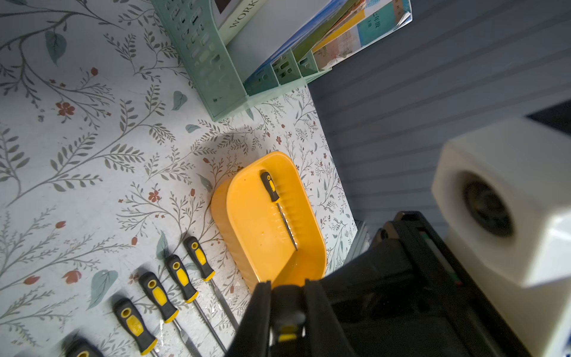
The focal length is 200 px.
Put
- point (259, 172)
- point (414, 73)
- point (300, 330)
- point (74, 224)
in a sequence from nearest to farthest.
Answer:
1. point (300, 330)
2. point (74, 224)
3. point (259, 172)
4. point (414, 73)

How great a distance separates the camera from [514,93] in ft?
1.31

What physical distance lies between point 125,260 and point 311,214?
0.905ft

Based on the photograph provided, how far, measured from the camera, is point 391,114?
529mm

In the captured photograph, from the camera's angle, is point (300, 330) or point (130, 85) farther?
point (130, 85)

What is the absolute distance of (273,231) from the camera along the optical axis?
14.76 inches

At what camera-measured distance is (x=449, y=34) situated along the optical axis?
1.359 feet

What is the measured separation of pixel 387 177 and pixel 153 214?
592 millimetres

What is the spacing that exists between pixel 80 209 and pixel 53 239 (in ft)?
0.09

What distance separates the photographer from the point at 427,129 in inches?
19.74

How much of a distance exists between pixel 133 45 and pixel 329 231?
50.5 centimetres

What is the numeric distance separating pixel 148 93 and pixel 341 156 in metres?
0.54

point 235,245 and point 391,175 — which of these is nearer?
point 235,245

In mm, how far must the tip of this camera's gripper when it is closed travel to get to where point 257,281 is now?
199

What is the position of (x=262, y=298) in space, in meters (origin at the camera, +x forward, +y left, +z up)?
(0.080, 0.009, -0.045)

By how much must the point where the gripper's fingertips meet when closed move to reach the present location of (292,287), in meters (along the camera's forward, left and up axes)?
(-0.008, -0.003, 0.006)

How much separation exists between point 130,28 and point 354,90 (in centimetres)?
49.5

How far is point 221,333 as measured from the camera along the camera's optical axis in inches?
10.91

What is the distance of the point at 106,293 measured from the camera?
0.20m

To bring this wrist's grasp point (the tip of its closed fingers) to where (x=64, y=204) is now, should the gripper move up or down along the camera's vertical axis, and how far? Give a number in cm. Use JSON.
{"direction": "up", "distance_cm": 2.8}

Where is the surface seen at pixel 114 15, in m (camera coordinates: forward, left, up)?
(0.235, 0.200, 0.180)

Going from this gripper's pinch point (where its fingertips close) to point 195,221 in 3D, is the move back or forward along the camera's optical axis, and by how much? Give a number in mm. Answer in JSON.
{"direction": "forward", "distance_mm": 177}

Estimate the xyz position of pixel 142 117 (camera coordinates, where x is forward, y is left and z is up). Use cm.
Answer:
(24.2, 17.3, 6.9)

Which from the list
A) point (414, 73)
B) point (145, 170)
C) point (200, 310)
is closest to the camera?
point (145, 170)

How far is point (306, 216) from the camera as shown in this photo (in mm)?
384

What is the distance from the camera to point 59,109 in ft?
0.63

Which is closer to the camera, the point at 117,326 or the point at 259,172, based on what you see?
the point at 117,326
